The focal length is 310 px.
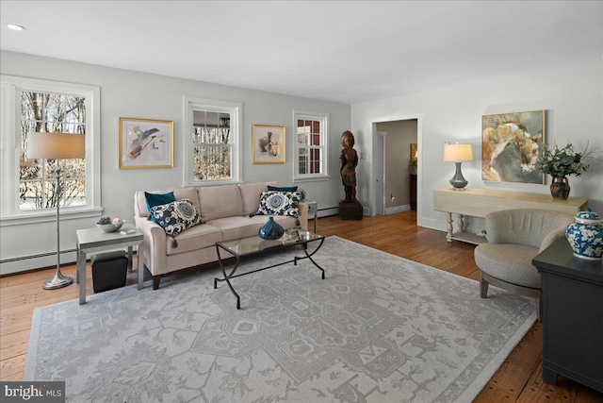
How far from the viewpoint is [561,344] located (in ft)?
5.58

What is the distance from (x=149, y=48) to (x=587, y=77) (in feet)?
17.1

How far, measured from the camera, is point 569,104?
13.1 ft

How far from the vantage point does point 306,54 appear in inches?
138

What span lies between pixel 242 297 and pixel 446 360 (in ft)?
5.65

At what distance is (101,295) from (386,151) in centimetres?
603

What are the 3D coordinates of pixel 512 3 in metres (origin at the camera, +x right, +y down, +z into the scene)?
(1.62, -1.53, 2.38)

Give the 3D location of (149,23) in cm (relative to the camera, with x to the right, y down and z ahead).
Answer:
(-132, -154, 267)

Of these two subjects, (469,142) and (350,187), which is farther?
(350,187)

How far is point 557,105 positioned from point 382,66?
2.40m

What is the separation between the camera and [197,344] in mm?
2154

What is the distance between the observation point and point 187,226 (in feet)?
11.4

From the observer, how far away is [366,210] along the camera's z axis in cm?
687

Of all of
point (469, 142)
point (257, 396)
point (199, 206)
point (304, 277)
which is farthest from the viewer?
point (469, 142)

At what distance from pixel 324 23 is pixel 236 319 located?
262cm

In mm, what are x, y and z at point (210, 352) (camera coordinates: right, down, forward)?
(-606, 1006, 2059)

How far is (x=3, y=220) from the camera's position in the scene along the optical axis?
3.40m

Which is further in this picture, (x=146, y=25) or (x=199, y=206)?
(x=199, y=206)

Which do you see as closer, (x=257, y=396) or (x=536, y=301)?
(x=257, y=396)

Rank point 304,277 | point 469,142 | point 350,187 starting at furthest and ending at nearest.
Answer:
point 350,187
point 469,142
point 304,277

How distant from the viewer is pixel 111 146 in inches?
157

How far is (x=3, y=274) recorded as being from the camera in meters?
3.43

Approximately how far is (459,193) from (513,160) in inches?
34.7
